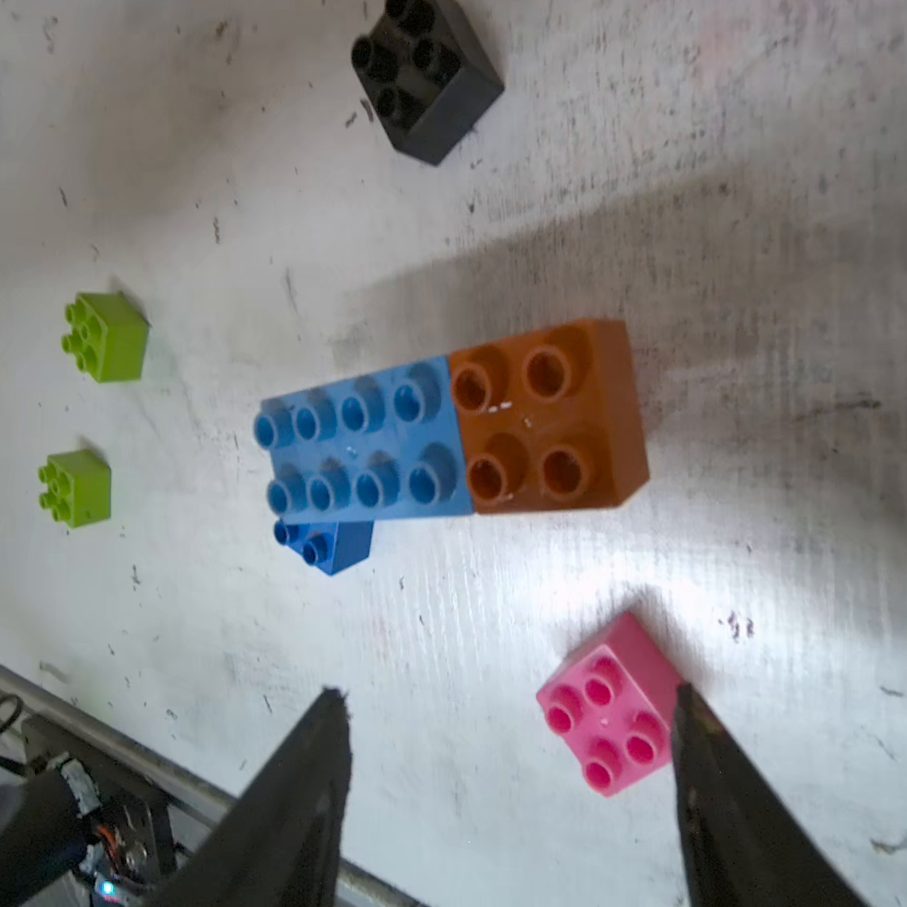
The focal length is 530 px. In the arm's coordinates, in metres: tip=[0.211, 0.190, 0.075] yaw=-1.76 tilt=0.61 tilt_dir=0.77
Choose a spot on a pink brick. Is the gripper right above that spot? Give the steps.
Pink brick: pixel (611, 693)
Going straight down, the gripper lands at: (635, 581)
Offset right in the picture ~ 0.002 m
Offset up in the picture ~ -0.019 m
Picture right, in the arm's axes = (cos(yaw), sin(yaw)) = (cos(-1.76), sin(-1.76)) = (-0.188, -0.982)
Picture up, in the arm's axes = (-sin(yaw), cos(yaw)) = (0.982, -0.188)
Move = offset right * picture right + offset up * picture up = 0.002 * (-0.188, -0.982) + (-0.019) * (0.982, -0.188) = (-0.019, 0.002) m
Goal = tip + move = (0.211, 0.190) + (-0.019, 0.002) = (0.192, 0.192) m
Length of the move = sqrt((-0.019)**2 + 0.002**2) = 0.019 m
Lined up (within 0.02 m)? 0.019 < 0.02, so yes
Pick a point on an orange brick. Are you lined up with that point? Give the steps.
Orange brick: pixel (542, 388)
Going straight down, the gripper lands at: (635, 581)
Offset right in the picture ~ 0.000 m
Offset up in the picture ~ 0.056 m
Picture right, in the arm's axes = (cos(yaw), sin(yaw)) = (cos(-1.76), sin(-1.76)) = (-0.188, -0.982)
Picture up, in the arm's axes = (-sin(yaw), cos(yaw)) = (0.982, -0.188)
Move = offset right * picture right + offset up * picture up = 0.000 * (-0.188, -0.982) + 0.056 * (0.982, -0.188) = (0.055, -0.011) m
Goal = tip + move = (0.211, 0.190) + (0.055, -0.011) = (0.266, 0.179) m
Length of the move = sqrt(0.055**2 + (-0.011)**2) = 0.056 m
Lined up (within 0.02 m)? 0.056 >= 0.02, so no
